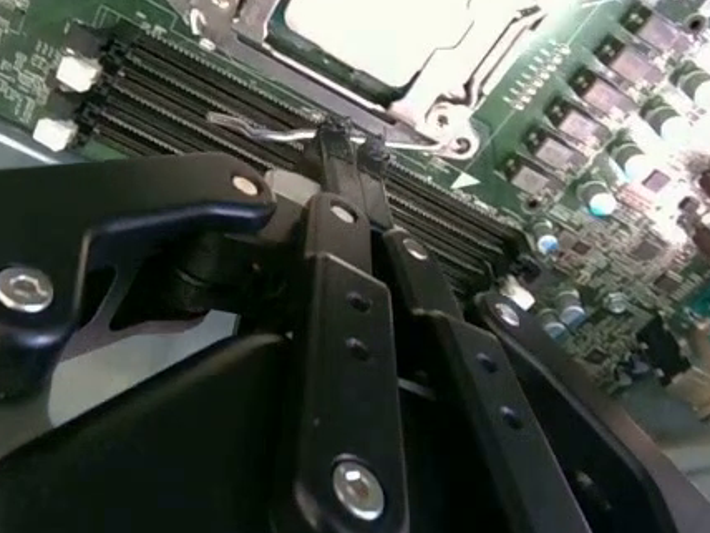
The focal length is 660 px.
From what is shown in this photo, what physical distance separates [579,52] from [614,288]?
0.087 meters

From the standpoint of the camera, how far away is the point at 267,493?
6.7 centimetres

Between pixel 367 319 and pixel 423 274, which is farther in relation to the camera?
pixel 423 274

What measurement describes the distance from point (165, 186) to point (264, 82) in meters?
0.094

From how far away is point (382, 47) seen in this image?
0.561ft

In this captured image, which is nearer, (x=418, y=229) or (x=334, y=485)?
(x=334, y=485)

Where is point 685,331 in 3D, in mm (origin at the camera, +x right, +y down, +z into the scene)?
(115, 22, 243)

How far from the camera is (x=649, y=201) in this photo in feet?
0.699

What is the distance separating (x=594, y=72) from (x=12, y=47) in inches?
6.44

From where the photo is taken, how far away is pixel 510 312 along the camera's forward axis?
12.4cm

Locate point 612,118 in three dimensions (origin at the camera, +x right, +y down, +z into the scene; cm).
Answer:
(7.4, -4.3, 19.4)

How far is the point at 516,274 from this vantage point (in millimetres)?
213

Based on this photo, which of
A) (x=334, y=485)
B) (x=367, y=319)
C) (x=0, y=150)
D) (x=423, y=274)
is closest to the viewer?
(x=334, y=485)

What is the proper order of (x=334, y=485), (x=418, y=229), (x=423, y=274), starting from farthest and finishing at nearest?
(x=418, y=229)
(x=423, y=274)
(x=334, y=485)

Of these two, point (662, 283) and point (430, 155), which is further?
point (662, 283)

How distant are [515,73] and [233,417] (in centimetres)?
14.4

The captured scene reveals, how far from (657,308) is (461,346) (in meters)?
0.168

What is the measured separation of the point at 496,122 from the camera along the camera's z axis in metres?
0.194

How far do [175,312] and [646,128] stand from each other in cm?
15.4

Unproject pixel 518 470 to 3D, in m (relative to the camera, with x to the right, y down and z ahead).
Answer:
(0.018, 0.023, 0.078)

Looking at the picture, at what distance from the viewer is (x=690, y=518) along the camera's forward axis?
0.303 ft

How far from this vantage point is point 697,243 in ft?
0.723

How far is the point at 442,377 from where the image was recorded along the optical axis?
9.4 centimetres
